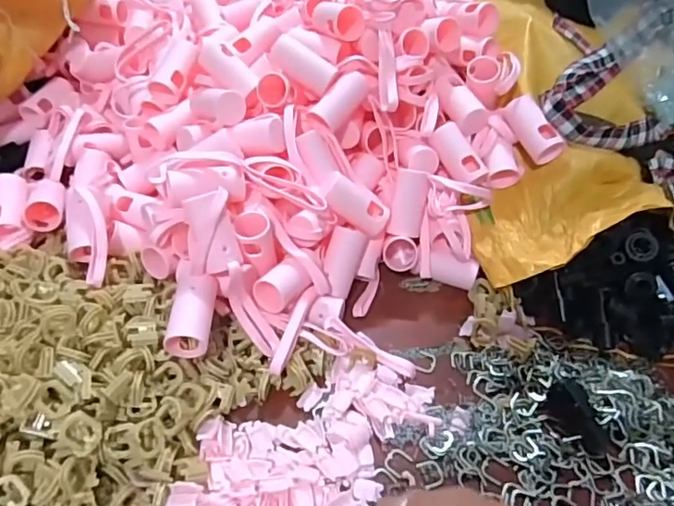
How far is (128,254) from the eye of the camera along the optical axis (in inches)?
18.60

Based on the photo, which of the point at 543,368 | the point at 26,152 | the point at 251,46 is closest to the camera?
the point at 543,368

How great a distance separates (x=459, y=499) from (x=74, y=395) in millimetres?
260

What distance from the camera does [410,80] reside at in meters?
0.51

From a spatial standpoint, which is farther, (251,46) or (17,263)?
(251,46)

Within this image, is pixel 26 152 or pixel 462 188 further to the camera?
pixel 26 152

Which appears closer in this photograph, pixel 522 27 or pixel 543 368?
pixel 543 368

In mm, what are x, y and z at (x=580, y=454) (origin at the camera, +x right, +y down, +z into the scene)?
(185, 154, 404)

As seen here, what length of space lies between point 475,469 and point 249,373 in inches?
7.49

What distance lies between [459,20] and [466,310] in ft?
0.95

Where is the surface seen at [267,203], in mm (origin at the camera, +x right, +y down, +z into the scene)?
(-61, -43, 466)

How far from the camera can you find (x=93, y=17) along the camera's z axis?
61.6 centimetres

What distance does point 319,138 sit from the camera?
48.4 cm

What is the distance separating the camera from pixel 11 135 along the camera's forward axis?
0.61 meters

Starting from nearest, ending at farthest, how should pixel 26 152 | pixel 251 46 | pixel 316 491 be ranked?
pixel 316 491, pixel 251 46, pixel 26 152

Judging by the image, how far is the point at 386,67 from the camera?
48.3 centimetres

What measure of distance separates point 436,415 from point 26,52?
55.2 centimetres

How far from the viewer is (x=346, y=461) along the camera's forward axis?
39.1cm

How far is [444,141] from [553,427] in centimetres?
26.5

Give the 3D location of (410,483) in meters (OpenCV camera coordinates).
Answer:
(0.053, 0.167, 0.386)

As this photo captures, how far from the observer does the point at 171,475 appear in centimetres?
37.0

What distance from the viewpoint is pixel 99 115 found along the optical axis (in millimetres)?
581

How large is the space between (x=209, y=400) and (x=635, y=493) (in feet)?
1.04
